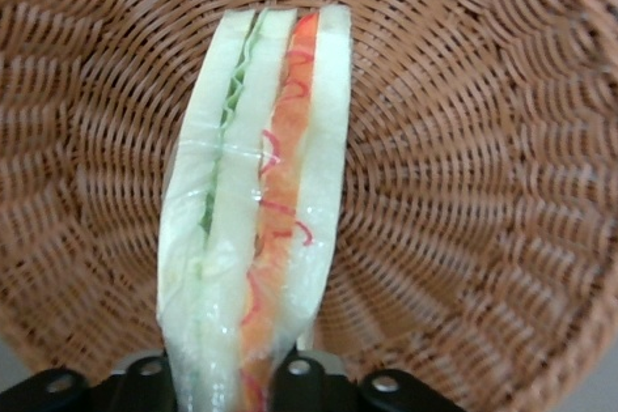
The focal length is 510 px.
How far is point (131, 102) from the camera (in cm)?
24.2
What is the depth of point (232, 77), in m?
0.159
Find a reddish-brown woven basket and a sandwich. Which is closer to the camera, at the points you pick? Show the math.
Reddish-brown woven basket: pixel (485, 135), depth ≈ 23.0 cm
Sandwich: pixel (255, 225), depth ≈ 13.8 cm
Comparison: 13.8 < 23.0
Answer: sandwich
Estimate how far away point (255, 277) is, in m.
0.132
